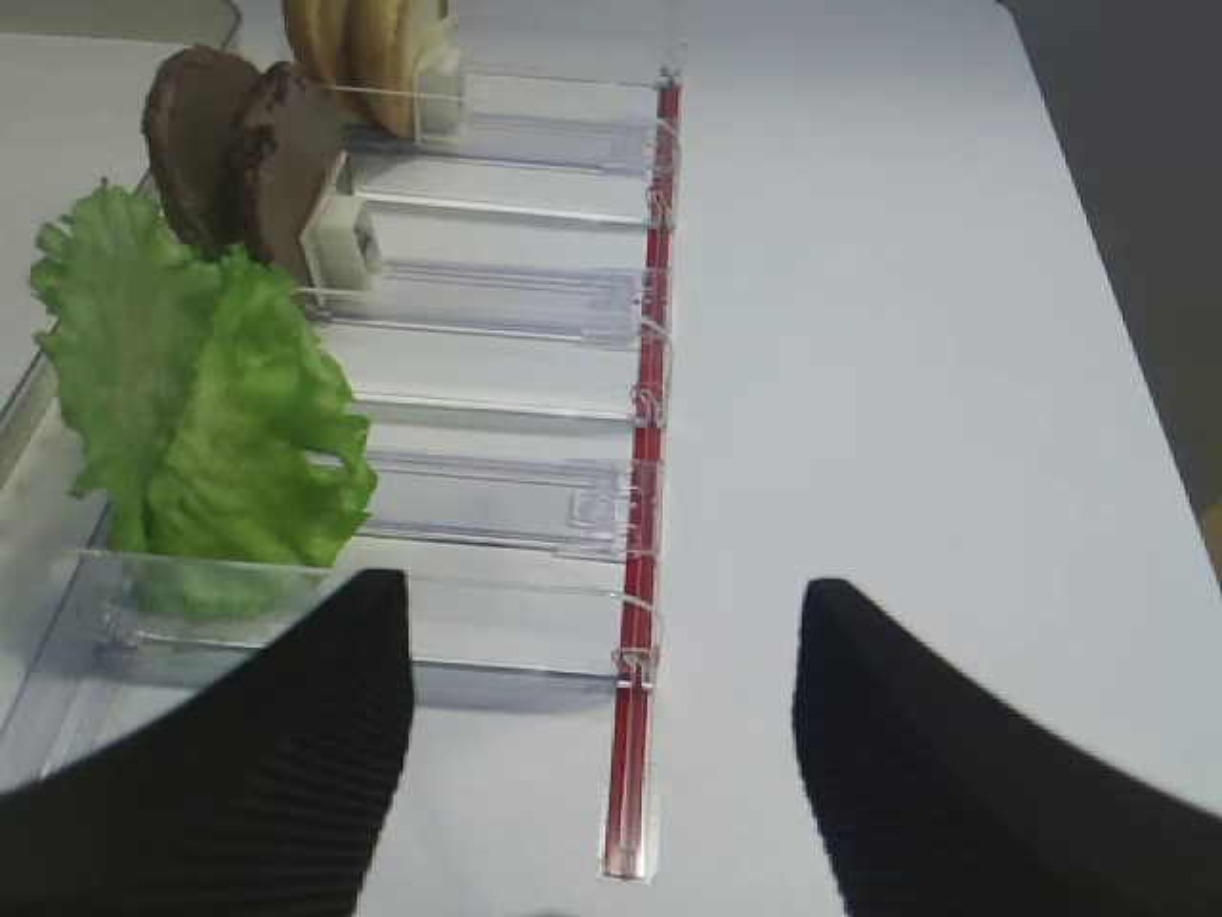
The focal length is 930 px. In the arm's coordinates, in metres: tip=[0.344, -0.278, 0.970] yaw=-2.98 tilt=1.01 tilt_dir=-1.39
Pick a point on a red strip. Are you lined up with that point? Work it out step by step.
Red strip: at (625, 860)
Where the gripper would land if lowered straight down: (626, 888)
Gap right in the image ≈ -0.001 m
Gap up in the image ≈ 0.007 m
Image right, in the arm's axes = (cos(yaw), sin(yaw)) = (cos(-2.98), sin(-2.98)) = (-0.987, -0.161)
Image up, in the arm's axes = (-sin(yaw), cos(yaw)) = (0.161, -0.987)
Move = gap right · image right + gap up · image up = -0.001 · (-0.987, -0.161) + 0.007 · (0.161, -0.987) = (0.002, -0.007) m
Goal = tip + move = (0.344, -0.278) + (0.002, -0.007) = (0.346, -0.285) m
Distance to move = √(0.002² + (-0.007)²) = 0.007 m
Lined up (within 0.02 m)? 0.007 < 0.02, so yes
